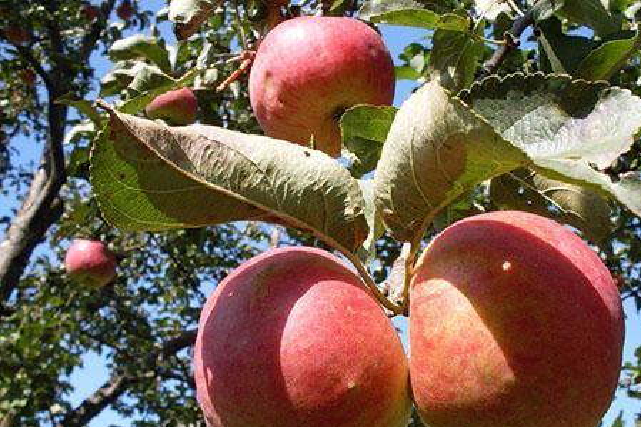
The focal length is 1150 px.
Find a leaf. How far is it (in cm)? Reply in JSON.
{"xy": [220, 182], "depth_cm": 35.8}
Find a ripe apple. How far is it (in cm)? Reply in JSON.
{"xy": [513, 337], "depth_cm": 34.0}
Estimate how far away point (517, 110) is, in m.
0.352
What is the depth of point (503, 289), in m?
0.346
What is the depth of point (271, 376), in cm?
34.8
